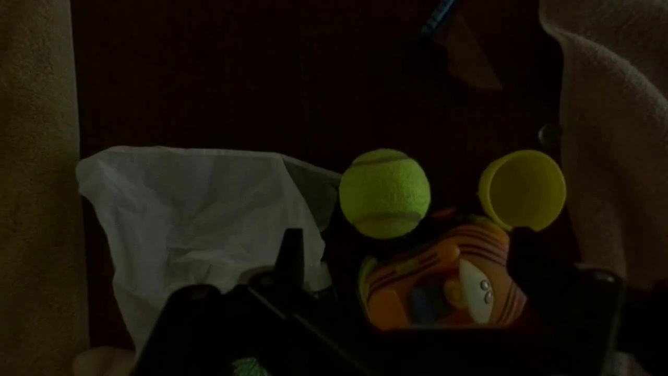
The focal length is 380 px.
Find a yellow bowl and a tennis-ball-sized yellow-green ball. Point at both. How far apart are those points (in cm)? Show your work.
Yellow bowl: pixel (524, 190), depth: about 28.9 cm
Tennis-ball-sized yellow-green ball: pixel (384, 193), depth: about 25.1 cm
Difference in the image plane: about 11.0 cm
Depth difference = 28.9 - 25.1 = 3.8 cm
Straight-line distance = sqrt(difference in the image plane^2 + depth difference^2) = sqrt(11.0^2 + 3.8^2) = 11.6 cm
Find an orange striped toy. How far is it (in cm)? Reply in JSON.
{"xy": [443, 245], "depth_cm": 26.5}
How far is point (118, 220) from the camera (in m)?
0.280
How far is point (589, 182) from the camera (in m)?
0.299
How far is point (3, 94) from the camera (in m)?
0.282
